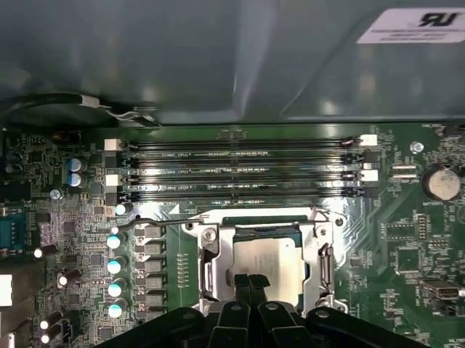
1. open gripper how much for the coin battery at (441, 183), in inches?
Around 0.9 in across.
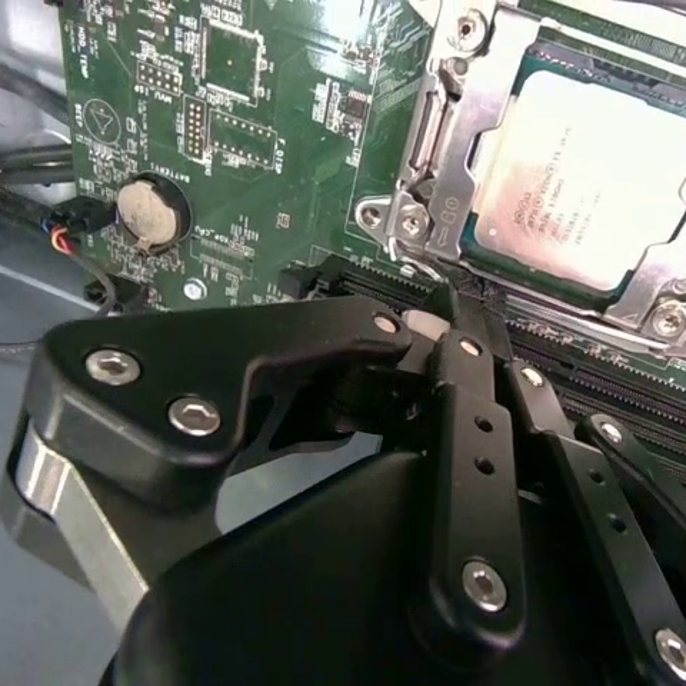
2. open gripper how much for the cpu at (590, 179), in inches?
Around 1.7 in across.
